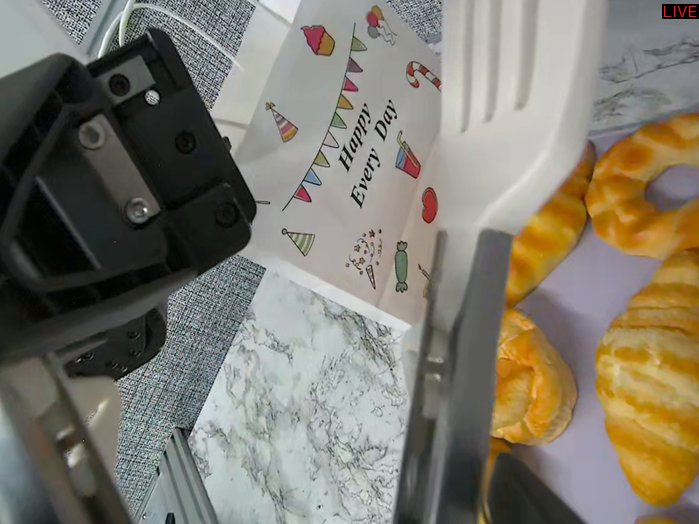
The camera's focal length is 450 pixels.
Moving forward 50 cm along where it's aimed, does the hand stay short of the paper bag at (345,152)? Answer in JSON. {"answer": false}
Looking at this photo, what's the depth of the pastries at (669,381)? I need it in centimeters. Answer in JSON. {"answer_cm": 25.2}
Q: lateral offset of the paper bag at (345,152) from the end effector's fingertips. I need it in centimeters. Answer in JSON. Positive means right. {"right_cm": 3.8}
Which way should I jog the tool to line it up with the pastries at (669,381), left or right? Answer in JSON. {"answer": "right"}
